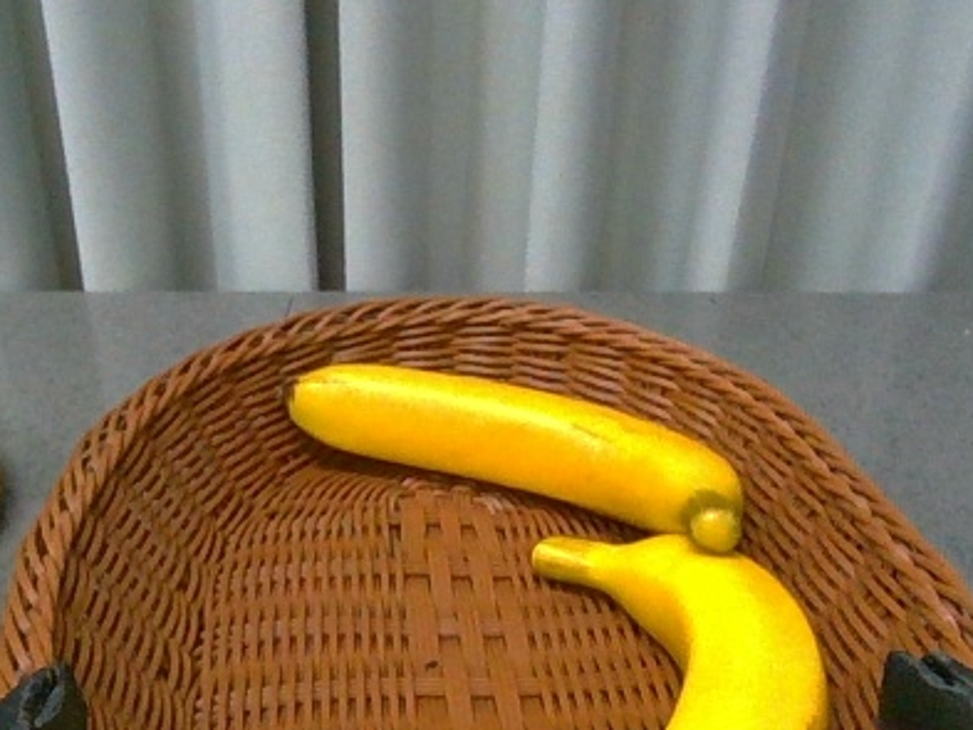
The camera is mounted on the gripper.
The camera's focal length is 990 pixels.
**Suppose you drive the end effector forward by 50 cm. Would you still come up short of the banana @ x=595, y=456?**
no

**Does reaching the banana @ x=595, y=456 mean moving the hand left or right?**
right

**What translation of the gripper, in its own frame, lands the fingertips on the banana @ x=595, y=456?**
right by 7.2 cm, down by 10.8 cm, forward by 23.6 cm

